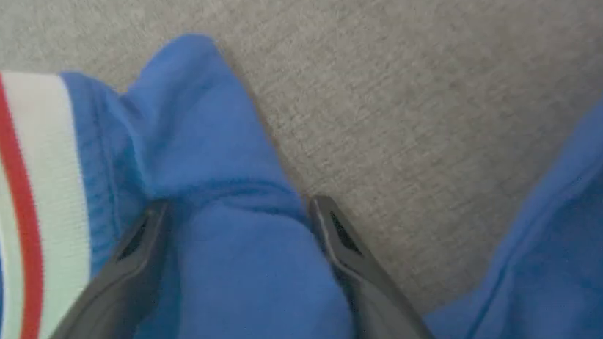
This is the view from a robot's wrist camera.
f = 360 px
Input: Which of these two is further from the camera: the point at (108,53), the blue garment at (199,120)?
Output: The point at (108,53) is farther.
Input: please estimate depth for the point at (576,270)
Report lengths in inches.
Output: 3.2 inches or so.
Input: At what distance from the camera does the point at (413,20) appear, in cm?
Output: Close to 10.1 centimeters.
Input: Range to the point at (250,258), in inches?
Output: 3.5 inches.
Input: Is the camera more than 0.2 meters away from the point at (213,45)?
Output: no
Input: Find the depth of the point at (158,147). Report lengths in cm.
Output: 9.5 centimeters, roughly.
